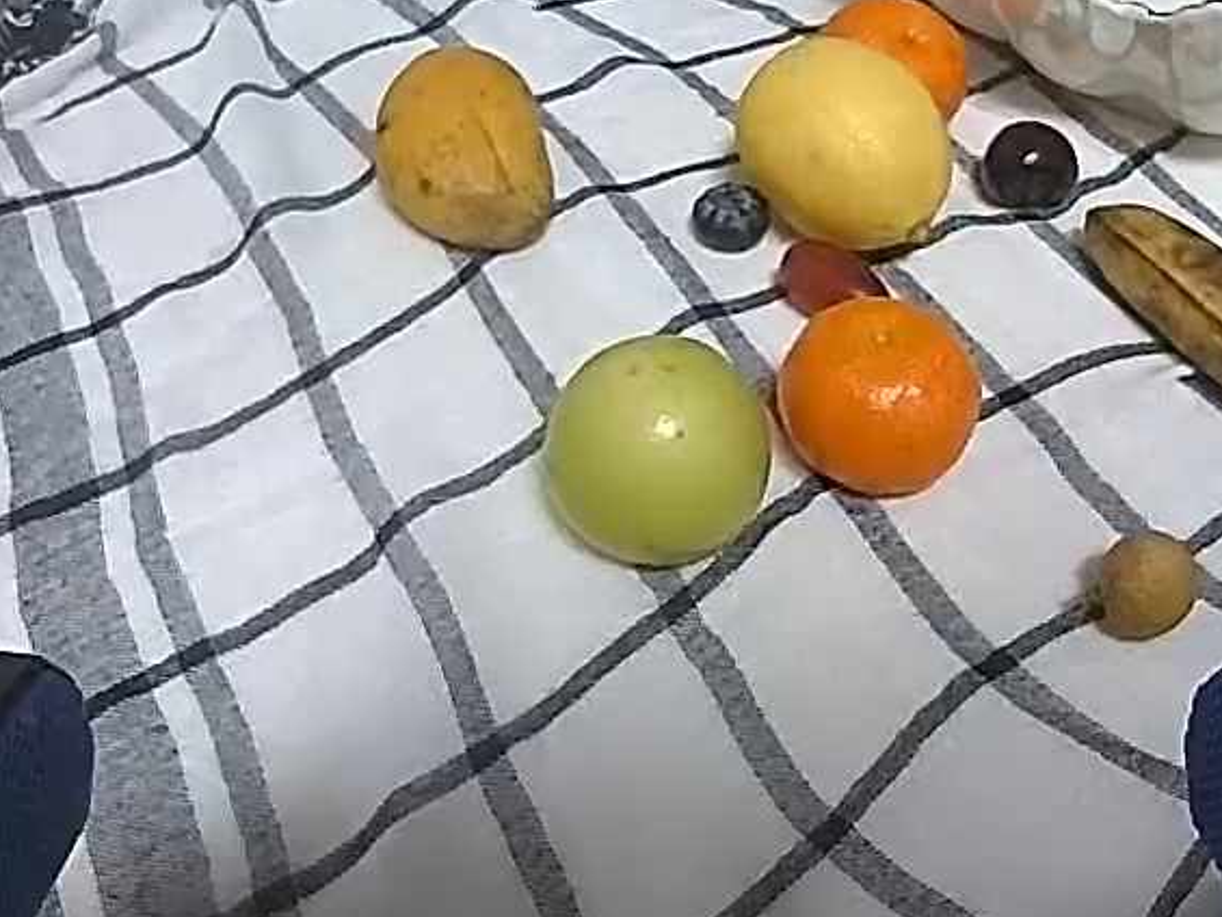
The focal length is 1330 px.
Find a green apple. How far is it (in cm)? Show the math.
Pixel: (658, 446)
Endpoints: (634, 568), (681, 337)
Apparent size = √((681 - 634)² + (568 - 337)²) = 236 px
Physical size ≈ 5.0 cm
Depth = focal length × physical size / apparent size = 1330 × 5.0 / 236 = 28.2 cm
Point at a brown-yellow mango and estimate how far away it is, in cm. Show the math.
Pixel: (459, 152)
Endpoints: (373, 148), (548, 148)
Apparent size = 548 - 373 = 175 px
Physical size ≈ 4.9 cm
Depth = focal length × physical size / apparent size = 1330 × 4.9 / 175 = 37.2 cm
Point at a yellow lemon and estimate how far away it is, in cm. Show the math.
Pixel: (840, 141)
Endpoints: (779, 52), (911, 243)
Apparent size = √((911 - 779)² + (243 - 52)²) = 232 px
Physical size ≈ 6.2 cm
Depth = focal length × physical size / apparent size = 1330 × 6.2 / 232 = 35.5 cm
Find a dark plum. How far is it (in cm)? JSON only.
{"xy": [1021, 165], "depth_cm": 37.4}
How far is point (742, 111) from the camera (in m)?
0.358
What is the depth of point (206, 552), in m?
0.292
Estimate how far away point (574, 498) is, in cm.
27.6
